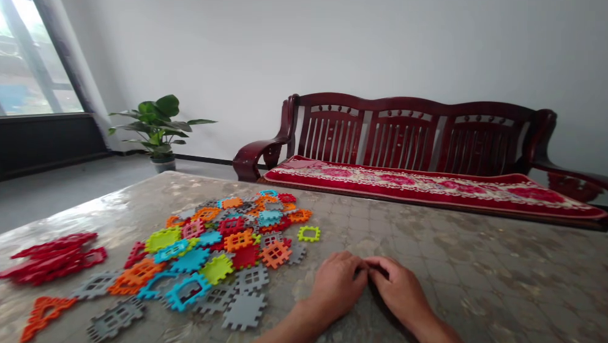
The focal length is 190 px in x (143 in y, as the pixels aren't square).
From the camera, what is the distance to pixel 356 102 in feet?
4.13

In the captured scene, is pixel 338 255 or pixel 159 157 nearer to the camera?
pixel 338 255

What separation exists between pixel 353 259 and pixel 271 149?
0.99m

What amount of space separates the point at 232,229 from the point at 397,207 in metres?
0.48

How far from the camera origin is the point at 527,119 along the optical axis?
1.02 metres

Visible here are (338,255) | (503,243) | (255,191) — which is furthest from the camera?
(255,191)

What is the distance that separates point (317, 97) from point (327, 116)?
0.20m

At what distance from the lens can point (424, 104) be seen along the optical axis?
114.8 cm

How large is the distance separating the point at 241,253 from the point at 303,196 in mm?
290

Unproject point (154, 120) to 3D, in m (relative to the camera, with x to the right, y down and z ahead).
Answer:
(-1.163, -0.533, 1.592)

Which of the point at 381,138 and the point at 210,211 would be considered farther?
the point at 381,138

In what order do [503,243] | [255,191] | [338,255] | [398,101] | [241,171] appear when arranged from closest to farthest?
[338,255], [503,243], [255,191], [241,171], [398,101]

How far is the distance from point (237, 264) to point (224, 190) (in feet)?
1.16

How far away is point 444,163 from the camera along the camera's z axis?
1.26 m

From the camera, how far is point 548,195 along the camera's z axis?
0.94m

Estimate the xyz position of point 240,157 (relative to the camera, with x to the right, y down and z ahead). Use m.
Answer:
(-0.319, -0.098, 1.028)

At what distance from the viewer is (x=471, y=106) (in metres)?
1.07

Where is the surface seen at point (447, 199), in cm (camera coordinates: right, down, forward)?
(67.7, 17.4, 86.9)

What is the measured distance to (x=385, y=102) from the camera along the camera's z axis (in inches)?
47.20

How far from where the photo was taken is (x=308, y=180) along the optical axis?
1023mm

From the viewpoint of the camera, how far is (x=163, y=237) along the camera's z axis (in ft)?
1.64

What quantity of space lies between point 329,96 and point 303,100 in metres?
0.20

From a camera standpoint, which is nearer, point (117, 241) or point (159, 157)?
point (117, 241)
